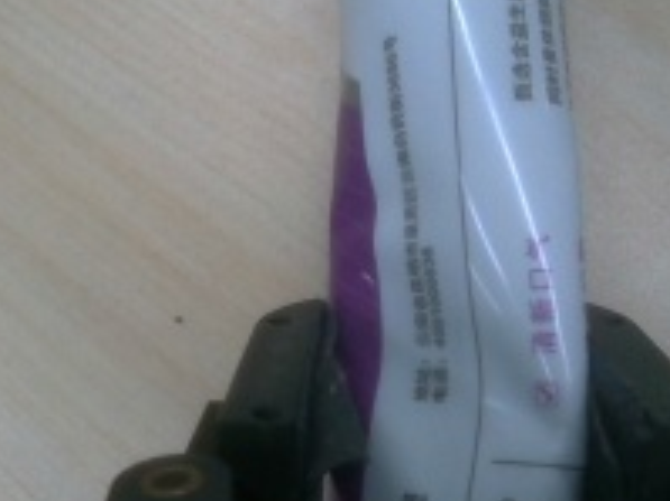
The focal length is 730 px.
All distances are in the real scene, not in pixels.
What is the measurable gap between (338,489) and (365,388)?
0.012 m

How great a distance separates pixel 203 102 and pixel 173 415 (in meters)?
0.053

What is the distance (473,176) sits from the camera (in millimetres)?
91

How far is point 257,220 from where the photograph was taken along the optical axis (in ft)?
0.407

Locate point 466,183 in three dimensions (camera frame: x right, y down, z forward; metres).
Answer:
(0.017, -0.008, 0.092)

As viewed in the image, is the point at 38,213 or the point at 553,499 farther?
the point at 38,213

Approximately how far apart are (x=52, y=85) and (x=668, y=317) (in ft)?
0.365

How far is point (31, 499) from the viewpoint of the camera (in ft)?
0.408

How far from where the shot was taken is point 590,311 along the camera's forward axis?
0.110 m

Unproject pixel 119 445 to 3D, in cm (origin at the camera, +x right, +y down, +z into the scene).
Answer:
(-3.6, 3.3, 12.3)

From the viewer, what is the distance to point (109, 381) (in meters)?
0.125

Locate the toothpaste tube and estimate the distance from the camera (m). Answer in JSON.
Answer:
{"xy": [466, 159], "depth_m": 0.094}

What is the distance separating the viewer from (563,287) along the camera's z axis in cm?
7.6

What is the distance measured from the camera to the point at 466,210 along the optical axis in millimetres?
85

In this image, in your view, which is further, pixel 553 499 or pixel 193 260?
pixel 193 260

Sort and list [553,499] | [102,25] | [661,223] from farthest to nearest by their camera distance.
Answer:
[102,25], [661,223], [553,499]

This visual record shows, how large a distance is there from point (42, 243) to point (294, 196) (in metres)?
0.045

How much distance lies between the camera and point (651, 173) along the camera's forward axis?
0.374ft
